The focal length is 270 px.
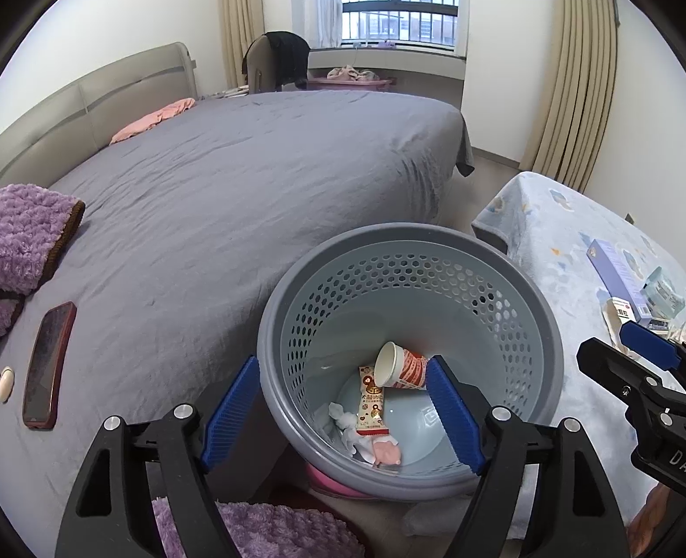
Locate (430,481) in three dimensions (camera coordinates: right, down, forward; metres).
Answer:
(0.052, 0.120, 0.121)

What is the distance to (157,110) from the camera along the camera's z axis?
1.322 meters

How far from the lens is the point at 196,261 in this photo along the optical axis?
24.5cm

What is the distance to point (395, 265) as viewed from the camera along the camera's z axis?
0.320 metres

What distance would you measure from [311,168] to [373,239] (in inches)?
6.69

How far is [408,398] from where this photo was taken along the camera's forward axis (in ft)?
1.284

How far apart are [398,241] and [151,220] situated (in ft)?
1.087

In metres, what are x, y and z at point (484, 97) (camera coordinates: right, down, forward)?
(0.988, -1.284, 1.387)

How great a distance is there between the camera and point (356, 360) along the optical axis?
1.353 ft

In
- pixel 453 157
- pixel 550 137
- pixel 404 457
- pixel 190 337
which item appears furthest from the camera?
pixel 550 137

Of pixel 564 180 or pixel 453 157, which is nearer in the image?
pixel 453 157

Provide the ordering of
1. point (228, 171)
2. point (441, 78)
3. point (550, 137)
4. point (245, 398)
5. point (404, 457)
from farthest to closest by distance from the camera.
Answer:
point (441, 78), point (550, 137), point (228, 171), point (404, 457), point (245, 398)

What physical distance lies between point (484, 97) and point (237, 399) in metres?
2.123

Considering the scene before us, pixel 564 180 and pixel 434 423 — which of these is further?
pixel 564 180

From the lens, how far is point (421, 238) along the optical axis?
291 mm

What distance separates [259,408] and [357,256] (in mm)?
197

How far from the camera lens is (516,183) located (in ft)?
1.552

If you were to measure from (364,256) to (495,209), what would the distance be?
1.502 feet

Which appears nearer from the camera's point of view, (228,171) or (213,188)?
(213,188)

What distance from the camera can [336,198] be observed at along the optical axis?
34.2 cm

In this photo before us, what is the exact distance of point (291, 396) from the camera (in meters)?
0.180

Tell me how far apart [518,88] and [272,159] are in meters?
1.878

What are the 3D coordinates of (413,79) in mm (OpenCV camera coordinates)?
(650, -1868, 1951)
